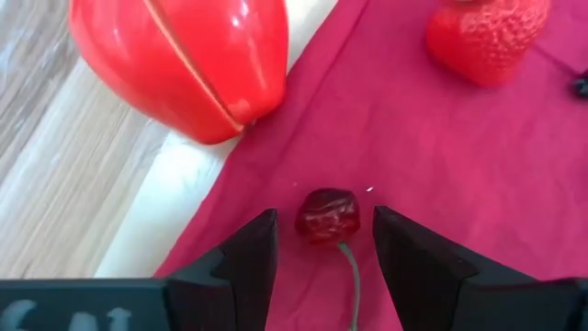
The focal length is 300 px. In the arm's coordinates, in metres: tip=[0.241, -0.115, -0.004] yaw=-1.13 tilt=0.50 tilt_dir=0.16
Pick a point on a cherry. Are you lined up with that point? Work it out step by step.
Cherry: at (327, 214)
Spot straight below the gripper: (324, 220)
Gap right in the image ≈ 0.000 m
Gap up in the image ≈ 0.003 m
Image right, in the arm's axes = (cos(yaw), sin(yaw)) = (cos(-1.13), sin(-1.13)) = (0.427, -0.904)
Image up, in the arm's axes = (-sin(yaw), cos(yaw)) = (0.904, 0.427)
Move = gap right * image right + gap up * image up = 0.000 * (0.427, -0.904) + 0.003 * (0.904, 0.427) = (0.003, 0.001) m
New position = tip + move = (0.241, -0.115) + (0.003, 0.001) = (0.244, -0.114) m
Length of the move = sqrt(0.003^2 + 0.001^2) = 0.003 m
Lined up (within 0.02 m)? 0.003 < 0.02, so yes
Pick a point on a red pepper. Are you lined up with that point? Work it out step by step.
Red pepper: at (188, 60)
Spot straight below the gripper: (324, 220)
Gap right in the image ≈ -0.043 m
Gap up in the image ≈ 0.041 m
Image right, in the arm's axes = (cos(yaw), sin(yaw)) = (cos(-1.13), sin(-1.13)) = (0.427, -0.904)
Image up, in the arm's axes = (-sin(yaw), cos(yaw)) = (0.904, 0.427)
Move = gap right * image right + gap up * image up = -0.043 * (0.427, -0.904) + 0.041 * (0.904, 0.427) = (0.019, 0.056) m
New position = tip + move = (0.241, -0.115) + (0.019, 0.056) = (0.260, -0.059) m
Length of the move = sqrt(0.019^2 + 0.056^2) = 0.059 m
Lined up (within 0.02 m)? 0.059 >= 0.02, so no
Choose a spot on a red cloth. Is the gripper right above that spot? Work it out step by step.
Red cloth: at (478, 157)
Spot straight below the gripper: (324, 220)
Gap right in the image ≈ 0.068 m
Gap up in the image ≈ 0.025 m
Image right, in the arm's axes = (cos(yaw), sin(yaw)) = (cos(-1.13), sin(-1.13)) = (0.427, -0.904)
Image up, in the arm's axes = (-sin(yaw), cos(yaw)) = (0.904, 0.427)
Move = gap right * image right + gap up * image up = 0.068 * (0.427, -0.904) + 0.025 * (0.904, 0.427) = (0.052, -0.051) m
New position = tip + move = (0.241, -0.115) + (0.052, -0.051) = (0.293, -0.166) m
Length of the move = sqrt(0.052^2 + (-0.051)^2) = 0.073 m
Lined up (within 0.02 m)? 0.073 >= 0.02, so no
